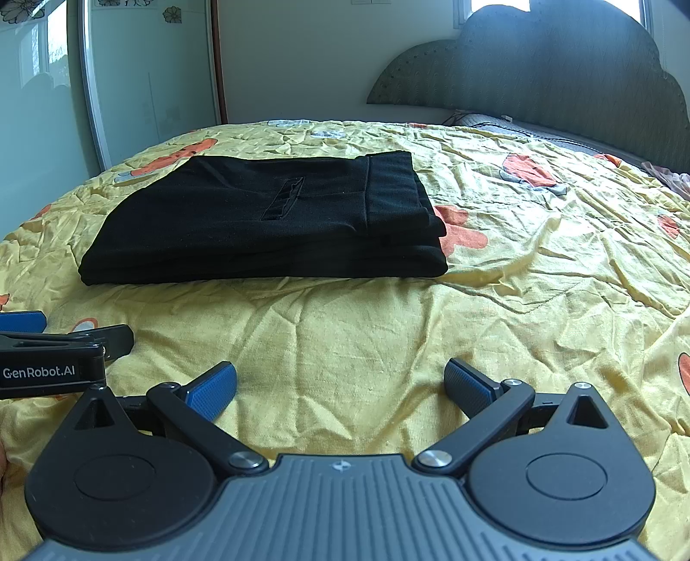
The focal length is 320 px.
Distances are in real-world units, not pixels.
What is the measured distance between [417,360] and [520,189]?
0.29 m

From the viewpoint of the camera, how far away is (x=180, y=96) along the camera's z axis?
1.11 meters

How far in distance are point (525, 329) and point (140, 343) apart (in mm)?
225

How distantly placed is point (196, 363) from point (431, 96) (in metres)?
1.45

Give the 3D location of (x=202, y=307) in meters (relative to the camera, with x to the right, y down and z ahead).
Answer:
(-0.084, 0.012, 0.184)

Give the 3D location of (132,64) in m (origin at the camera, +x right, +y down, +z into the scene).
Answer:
(-0.761, -0.811, 0.773)

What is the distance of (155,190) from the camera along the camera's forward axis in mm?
261

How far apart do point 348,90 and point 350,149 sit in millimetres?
1069

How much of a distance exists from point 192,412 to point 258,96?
1674mm

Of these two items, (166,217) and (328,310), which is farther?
(166,217)

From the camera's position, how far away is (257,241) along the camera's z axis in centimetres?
19.3

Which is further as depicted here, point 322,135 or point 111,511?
point 322,135

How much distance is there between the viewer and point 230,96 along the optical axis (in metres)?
1.39

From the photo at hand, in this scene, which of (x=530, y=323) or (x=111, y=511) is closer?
(x=111, y=511)

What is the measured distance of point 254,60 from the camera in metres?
1.25

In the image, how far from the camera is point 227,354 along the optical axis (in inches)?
6.17

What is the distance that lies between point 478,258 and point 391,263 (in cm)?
7.0

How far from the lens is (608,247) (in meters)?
0.23

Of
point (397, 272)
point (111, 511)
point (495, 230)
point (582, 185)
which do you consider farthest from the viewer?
point (582, 185)

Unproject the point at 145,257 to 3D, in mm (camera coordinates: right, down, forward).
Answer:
(-134, -20, 192)

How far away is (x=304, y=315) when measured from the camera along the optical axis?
18.0cm

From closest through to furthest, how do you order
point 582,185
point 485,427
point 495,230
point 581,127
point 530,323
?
point 485,427, point 530,323, point 495,230, point 582,185, point 581,127

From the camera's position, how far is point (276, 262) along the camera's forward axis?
0.658ft
